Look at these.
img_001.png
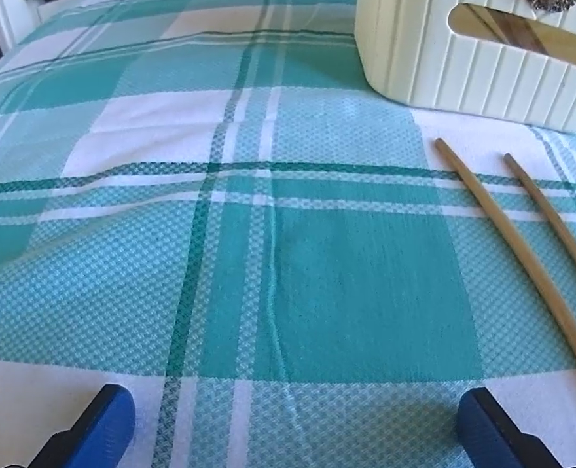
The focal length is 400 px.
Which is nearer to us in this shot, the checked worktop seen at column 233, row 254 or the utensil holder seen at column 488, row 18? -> The checked worktop.
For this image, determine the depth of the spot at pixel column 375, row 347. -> 12.0 centimetres.
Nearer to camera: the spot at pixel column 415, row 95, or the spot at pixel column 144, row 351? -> The spot at pixel column 144, row 351.
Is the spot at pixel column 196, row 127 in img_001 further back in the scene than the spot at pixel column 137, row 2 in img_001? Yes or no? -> No.
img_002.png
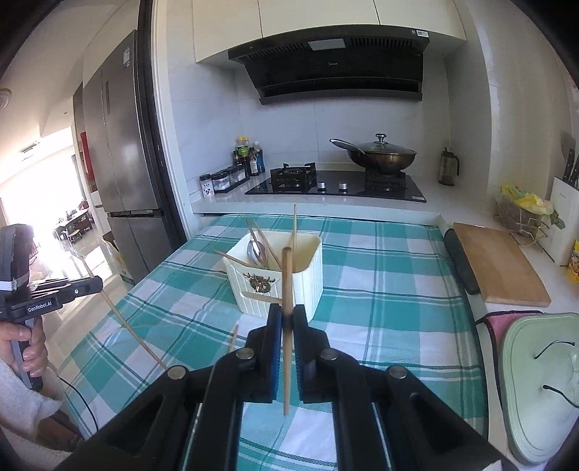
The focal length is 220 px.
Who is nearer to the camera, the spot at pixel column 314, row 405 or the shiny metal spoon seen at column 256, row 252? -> The spot at pixel column 314, row 405.
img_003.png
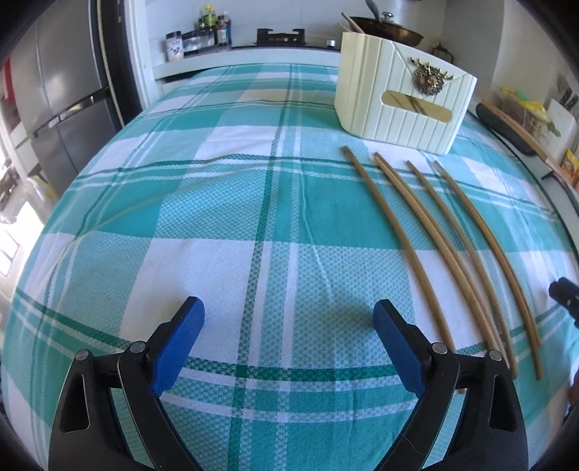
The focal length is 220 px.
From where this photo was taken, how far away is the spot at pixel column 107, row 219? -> 15.0 centimetres.
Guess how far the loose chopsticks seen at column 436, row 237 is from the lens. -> 14.5 centimetres.
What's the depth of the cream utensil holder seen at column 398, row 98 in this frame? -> 18.4 centimetres.
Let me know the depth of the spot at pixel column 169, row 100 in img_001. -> 21.7 centimetres.
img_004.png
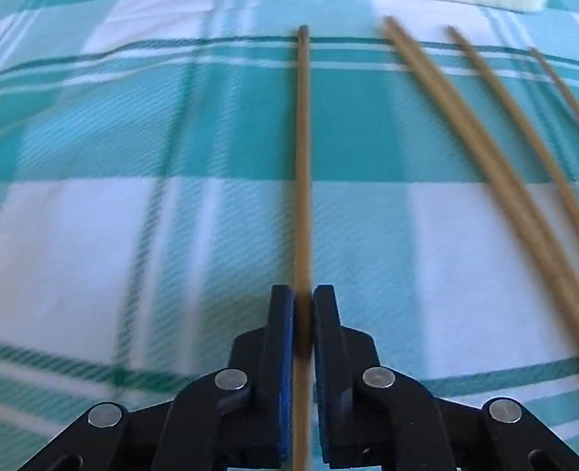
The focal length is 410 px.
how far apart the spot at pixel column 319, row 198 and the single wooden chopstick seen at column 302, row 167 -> 1.5 centimetres.
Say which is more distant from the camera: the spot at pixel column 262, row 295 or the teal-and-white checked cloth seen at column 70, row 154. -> The teal-and-white checked cloth seen at column 70, row 154.
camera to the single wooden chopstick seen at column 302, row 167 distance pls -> 15.6 centimetres.
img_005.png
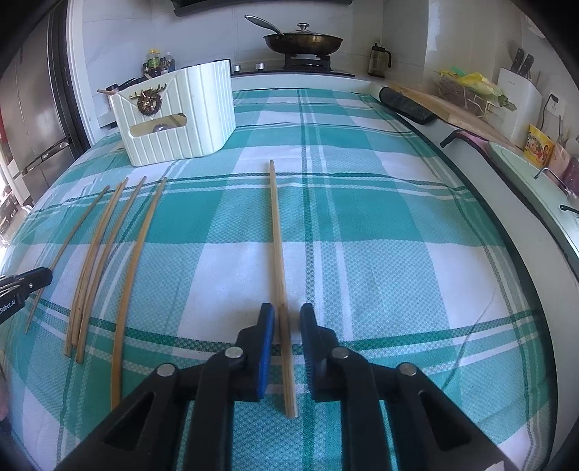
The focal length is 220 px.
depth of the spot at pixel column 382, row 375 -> 6.6 centimetres.
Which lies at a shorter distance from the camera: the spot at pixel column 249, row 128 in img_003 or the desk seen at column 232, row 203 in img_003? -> The desk seen at column 232, row 203 in img_003.
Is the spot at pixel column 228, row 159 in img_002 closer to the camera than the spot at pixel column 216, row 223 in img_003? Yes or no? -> No.
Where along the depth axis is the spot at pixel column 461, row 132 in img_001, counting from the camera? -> 19.8 centimetres.
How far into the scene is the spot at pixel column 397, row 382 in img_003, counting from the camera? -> 9.0 centimetres.
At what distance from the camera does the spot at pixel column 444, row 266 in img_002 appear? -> 46.3 centimetres.
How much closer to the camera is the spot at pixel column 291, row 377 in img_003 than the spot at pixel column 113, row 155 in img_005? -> 22.5 centimetres.
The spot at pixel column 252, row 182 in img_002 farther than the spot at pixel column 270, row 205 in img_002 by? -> 31.1 centimetres.
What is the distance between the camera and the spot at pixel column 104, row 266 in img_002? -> 217.0 centimetres.
